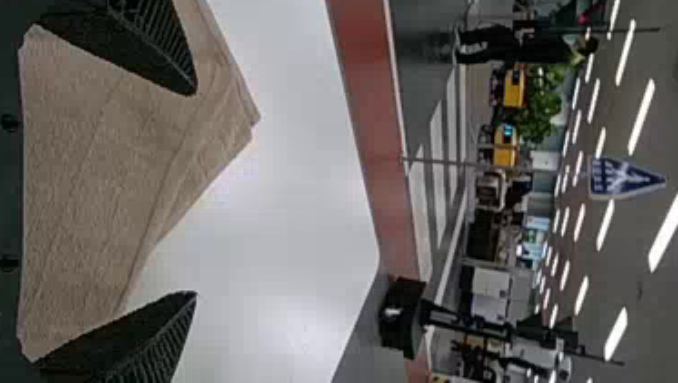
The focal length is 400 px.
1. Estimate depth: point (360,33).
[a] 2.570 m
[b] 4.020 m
[a]
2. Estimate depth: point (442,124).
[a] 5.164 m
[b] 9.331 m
[a]
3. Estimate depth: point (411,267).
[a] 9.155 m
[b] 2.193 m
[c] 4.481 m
[c]
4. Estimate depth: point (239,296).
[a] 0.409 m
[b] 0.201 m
[a]
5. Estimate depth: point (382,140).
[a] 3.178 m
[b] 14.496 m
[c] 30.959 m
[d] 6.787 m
[a]
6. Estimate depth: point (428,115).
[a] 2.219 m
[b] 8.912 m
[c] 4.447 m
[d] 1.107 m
[c]
